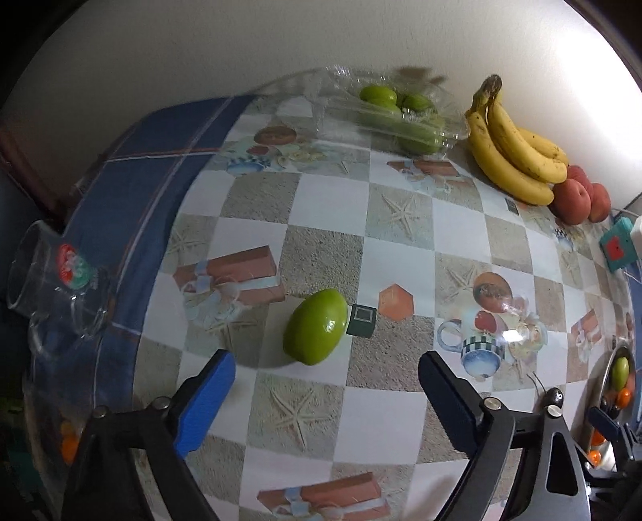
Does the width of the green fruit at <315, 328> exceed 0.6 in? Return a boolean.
true
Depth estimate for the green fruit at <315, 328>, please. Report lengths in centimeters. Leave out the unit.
15.2
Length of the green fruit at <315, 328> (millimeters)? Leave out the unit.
54
